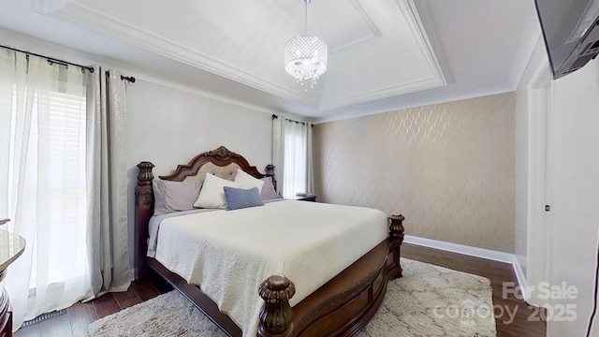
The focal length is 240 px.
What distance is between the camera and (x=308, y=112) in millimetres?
4570

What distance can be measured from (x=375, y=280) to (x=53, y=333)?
2.52 m

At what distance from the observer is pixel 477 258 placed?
3248 mm

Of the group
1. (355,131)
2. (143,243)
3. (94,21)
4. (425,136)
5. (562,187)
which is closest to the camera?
(562,187)

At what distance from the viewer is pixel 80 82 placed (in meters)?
2.29

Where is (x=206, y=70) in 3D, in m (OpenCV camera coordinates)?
(-1.05, -1.10, 2.65)

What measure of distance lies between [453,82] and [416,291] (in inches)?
102

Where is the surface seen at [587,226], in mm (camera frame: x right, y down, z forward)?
(1334, 267, 1090)

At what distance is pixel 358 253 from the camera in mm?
2047

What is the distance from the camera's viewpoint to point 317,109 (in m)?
4.33

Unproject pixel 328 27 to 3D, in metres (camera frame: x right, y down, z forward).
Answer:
(0.35, -1.72, 2.87)

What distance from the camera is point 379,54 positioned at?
3143 mm

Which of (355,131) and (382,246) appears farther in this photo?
(355,131)

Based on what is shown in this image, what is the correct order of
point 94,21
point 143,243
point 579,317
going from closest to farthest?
point 579,317 → point 94,21 → point 143,243

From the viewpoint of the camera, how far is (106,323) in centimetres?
185

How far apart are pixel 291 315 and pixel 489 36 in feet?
9.03

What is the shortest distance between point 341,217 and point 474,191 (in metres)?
2.36

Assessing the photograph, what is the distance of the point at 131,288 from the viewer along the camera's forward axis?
2.42 meters

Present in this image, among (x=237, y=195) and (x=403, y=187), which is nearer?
(x=237, y=195)

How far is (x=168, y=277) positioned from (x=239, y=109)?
255 cm

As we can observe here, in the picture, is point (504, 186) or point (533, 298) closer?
point (533, 298)

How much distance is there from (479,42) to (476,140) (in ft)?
5.39

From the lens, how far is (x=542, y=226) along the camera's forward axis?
6.88 feet
